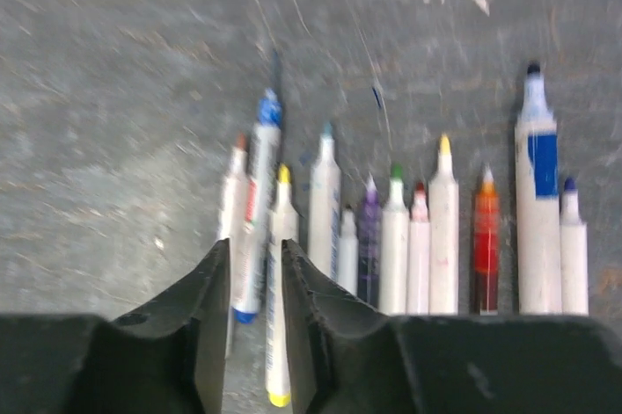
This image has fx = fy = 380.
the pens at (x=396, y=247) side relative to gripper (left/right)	Right
